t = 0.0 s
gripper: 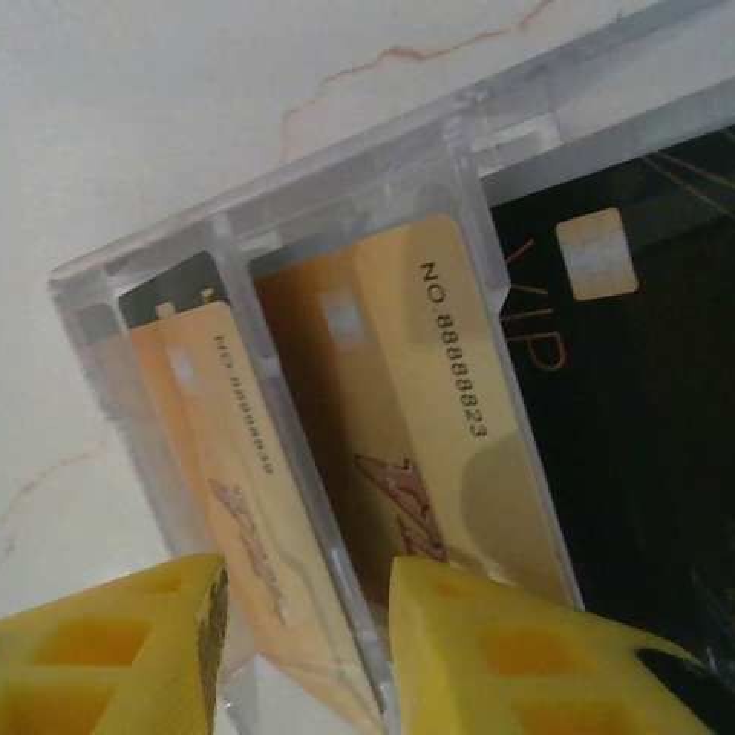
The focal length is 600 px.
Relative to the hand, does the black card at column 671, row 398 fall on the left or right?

Right, judging by the image.

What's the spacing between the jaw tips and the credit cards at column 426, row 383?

approx 0.037 m

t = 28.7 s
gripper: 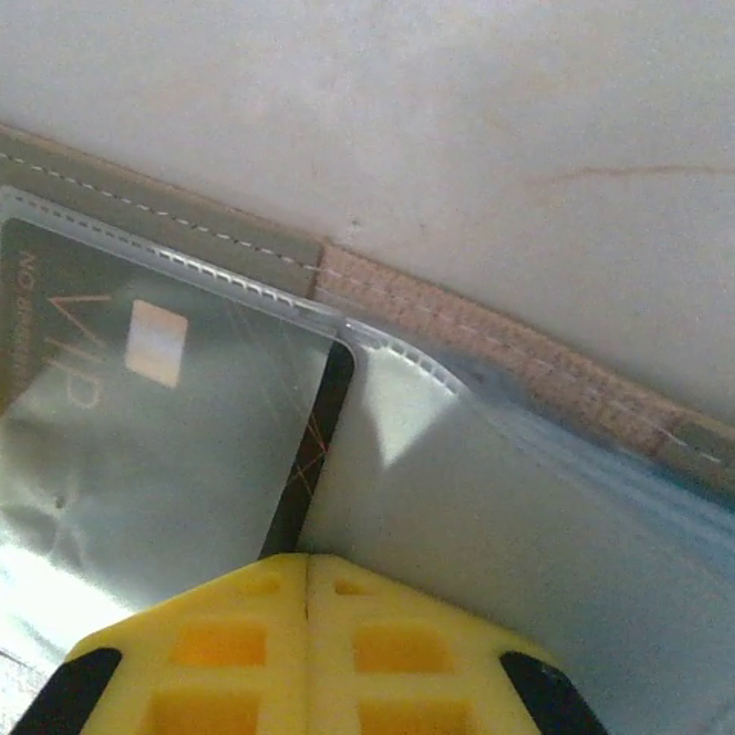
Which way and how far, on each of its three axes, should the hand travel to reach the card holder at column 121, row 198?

Shift 0.026 m left, 0.056 m up and 0.016 m forward.

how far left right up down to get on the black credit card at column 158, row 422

0.023 m left and 0.024 m up in the gripper's own frame.

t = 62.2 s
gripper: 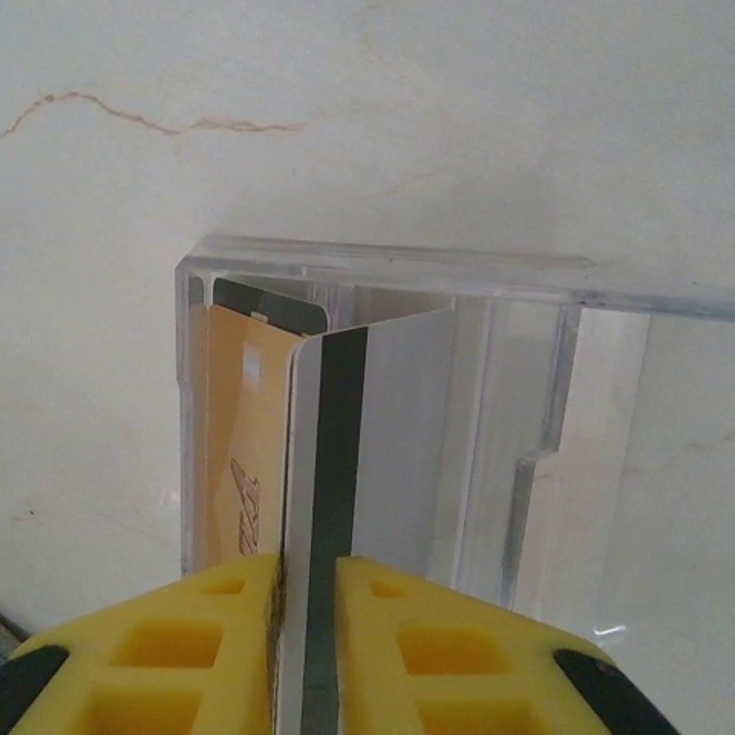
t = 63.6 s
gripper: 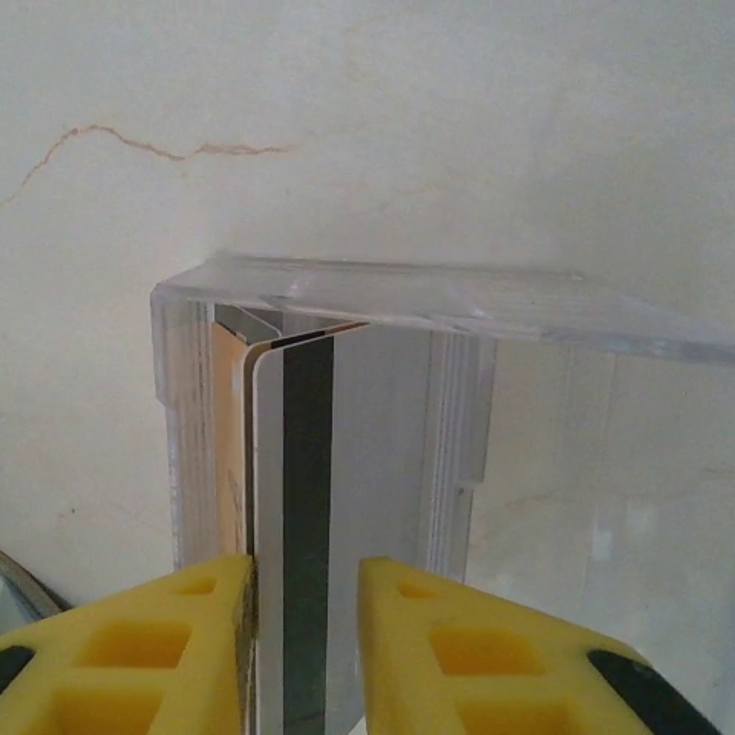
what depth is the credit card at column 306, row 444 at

About 0.097 m.

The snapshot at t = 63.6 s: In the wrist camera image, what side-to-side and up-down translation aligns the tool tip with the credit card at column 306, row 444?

0.000 m left and 0.018 m up.

